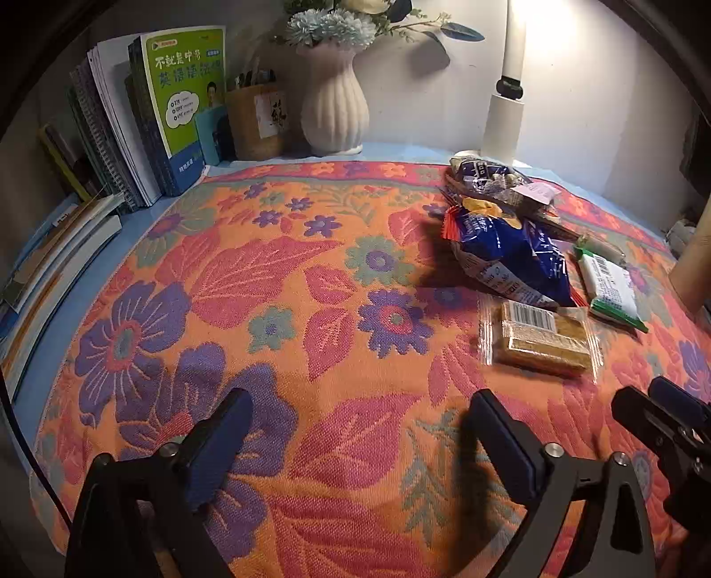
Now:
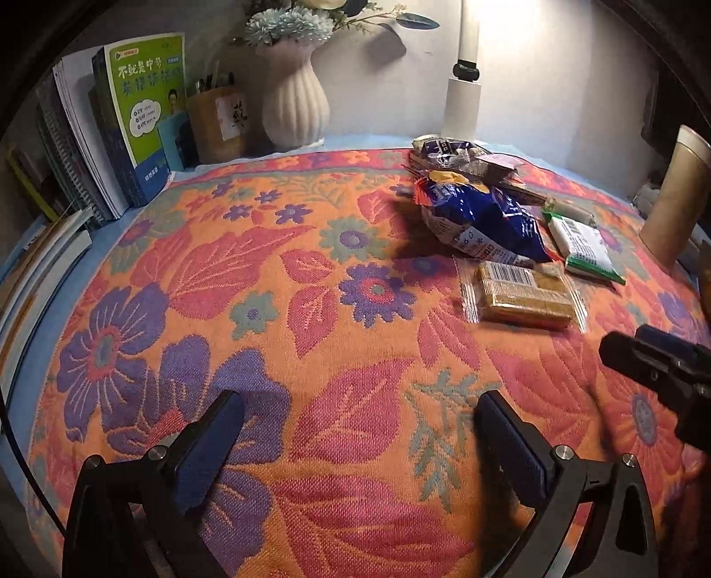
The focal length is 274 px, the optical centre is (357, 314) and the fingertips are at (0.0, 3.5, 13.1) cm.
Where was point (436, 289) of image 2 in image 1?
[455, 324]
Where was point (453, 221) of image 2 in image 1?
[480, 257]
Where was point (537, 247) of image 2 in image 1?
[563, 290]
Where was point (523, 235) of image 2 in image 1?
[550, 275]
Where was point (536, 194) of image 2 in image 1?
[569, 230]
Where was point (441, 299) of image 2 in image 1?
[458, 335]
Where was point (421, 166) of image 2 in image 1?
[455, 189]
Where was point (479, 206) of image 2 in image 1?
[509, 242]
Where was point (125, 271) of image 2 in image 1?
[151, 266]
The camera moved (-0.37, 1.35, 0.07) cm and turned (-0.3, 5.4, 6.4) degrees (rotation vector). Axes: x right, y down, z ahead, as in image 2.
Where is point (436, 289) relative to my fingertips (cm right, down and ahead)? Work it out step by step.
Same point in image 1: (455, 324)
Lens distortion: small
Without the rotation = (455, 324) rotated by (0.3, -5.4, -6.4) degrees = (427, 313)
Disparity in y = 313 - 289 = 24 px
Pixels from centre = 313 - 314 = -1 px
Depth = (focal length × move down - pixels from centre × move ahead) / disparity = (274 × 1.35 - (-1) × 0.07) / 24 = (369.9 - (-0.07)) / 24 = 369.97 / 24 = 15.4 cm
Right of the camera ≈ 4.6 cm
Down from the camera ≈ -1.5 cm
From the fingertips = (right, down, depth) - fingertips = (4.6, -1.5, 15.4) - (0.0, 3.5, 13.1) = (4.6, -5.0, 2.3) cm
Between the fingers? no
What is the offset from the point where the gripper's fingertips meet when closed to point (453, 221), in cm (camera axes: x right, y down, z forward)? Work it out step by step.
Same point in image 1: (480, 257)
Lens distortion: too large to triangulate
Depth ≈ 13.6 cm
Right of the camera ≈ 5.2 cm
Down from the camera ≈ -5.1 cm
From the fingertips = (right, down, depth) - fingertips = (5.2, -5.1, 13.6) - (0.0, 3.5, 13.1) = (5.2, -8.6, 0.5) cm
Between the fingers? no
